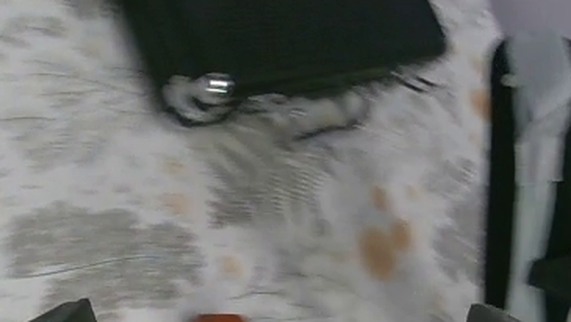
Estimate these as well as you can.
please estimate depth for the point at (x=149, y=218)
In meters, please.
0.447

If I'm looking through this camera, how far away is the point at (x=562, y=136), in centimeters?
33.3

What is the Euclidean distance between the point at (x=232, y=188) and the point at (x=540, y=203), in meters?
0.228

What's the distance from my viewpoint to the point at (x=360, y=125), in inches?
24.3

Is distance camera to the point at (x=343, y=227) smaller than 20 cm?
No.

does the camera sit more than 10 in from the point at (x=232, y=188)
Yes.

